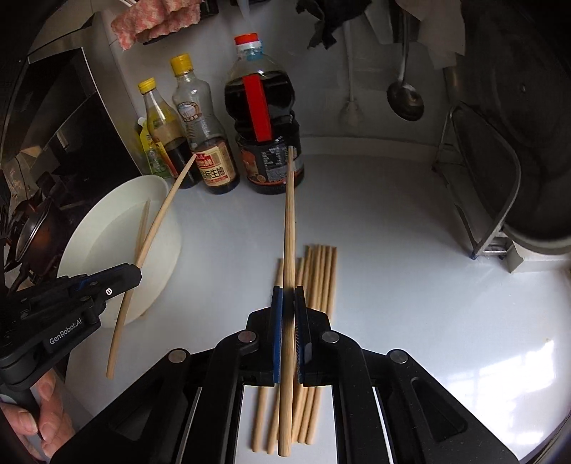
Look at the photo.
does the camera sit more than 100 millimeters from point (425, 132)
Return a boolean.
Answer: True
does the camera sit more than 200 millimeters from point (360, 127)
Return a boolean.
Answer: True
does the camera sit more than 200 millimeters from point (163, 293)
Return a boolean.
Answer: True
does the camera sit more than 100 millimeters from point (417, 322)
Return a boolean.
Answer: True
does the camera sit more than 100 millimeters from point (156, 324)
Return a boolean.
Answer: True
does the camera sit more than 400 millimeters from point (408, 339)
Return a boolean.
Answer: False
